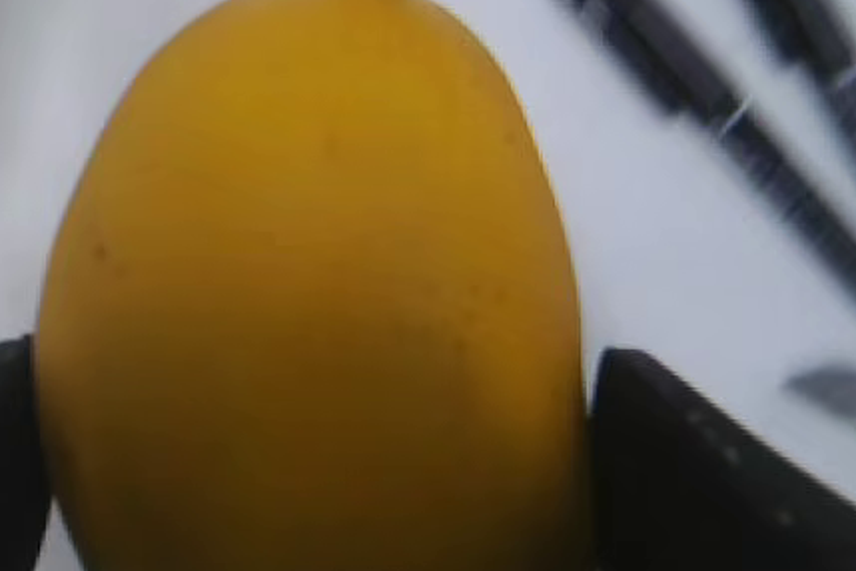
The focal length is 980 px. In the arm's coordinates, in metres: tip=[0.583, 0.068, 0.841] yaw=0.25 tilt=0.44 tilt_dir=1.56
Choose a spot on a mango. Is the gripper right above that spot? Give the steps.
Mango: pixel (316, 312)
Where the gripper would land: (317, 444)
Error right in the image ~ -0.005 m
Error up in the image ~ 0.019 m
Image right, in the arm's axes = (cos(yaw), sin(yaw)) = (cos(0.25), sin(0.25)) = (0.969, 0.247)
Image up, in the arm's axes = (-sin(yaw), cos(yaw)) = (-0.247, 0.969)
Move = error right * image right + error up * image up = -0.005 * (0.969, 0.247) + 0.019 * (-0.247, 0.969) = (-0.010, 0.017) m
Target = tip + move = (0.583, 0.068) + (-0.010, 0.017) = (0.573, 0.085) m
Distance to move = sqrt((-0.010)**2 + 0.017**2) = 0.01972 m
Lined up (within 0.02 m)? 0.01972 < 0.02, so yes
